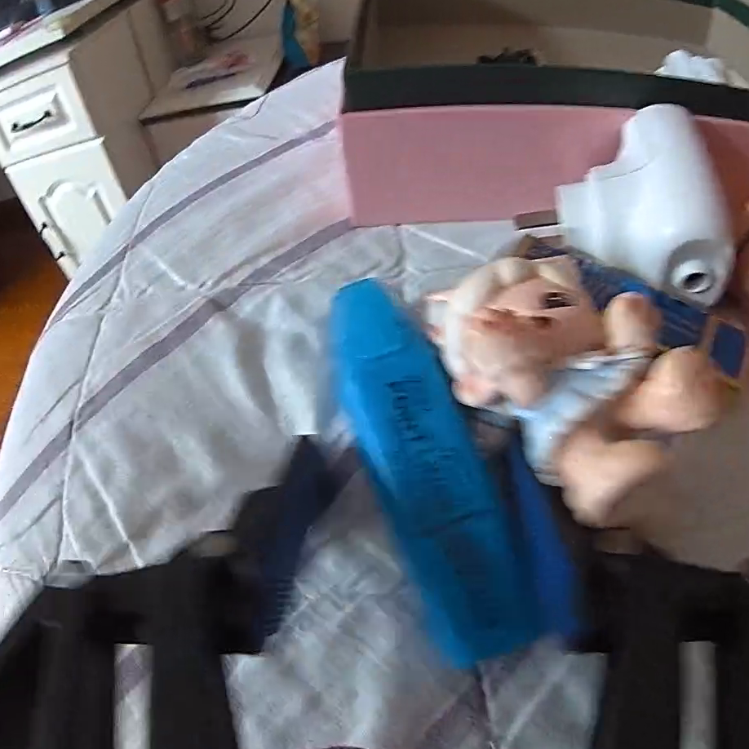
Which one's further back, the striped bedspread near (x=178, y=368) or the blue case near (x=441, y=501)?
The striped bedspread.
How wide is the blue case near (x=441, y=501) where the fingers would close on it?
23mm.
